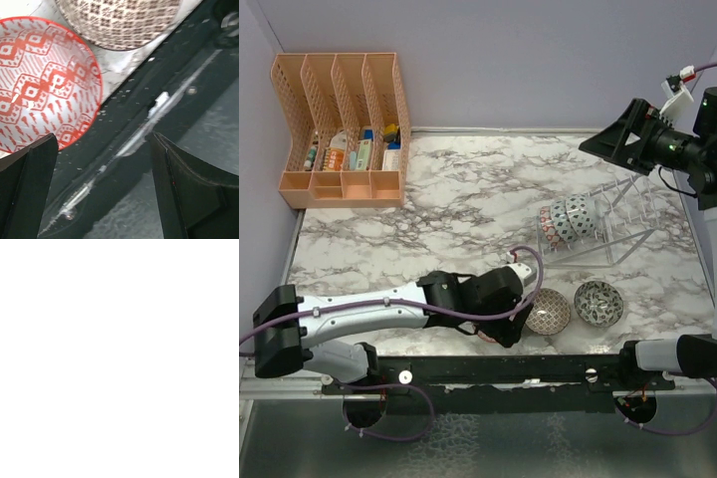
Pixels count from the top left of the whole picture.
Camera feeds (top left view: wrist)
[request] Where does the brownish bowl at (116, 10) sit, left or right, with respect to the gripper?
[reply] right
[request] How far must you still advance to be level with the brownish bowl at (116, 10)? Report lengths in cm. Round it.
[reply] 14 centimeters
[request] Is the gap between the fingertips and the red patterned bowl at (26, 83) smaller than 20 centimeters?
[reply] yes
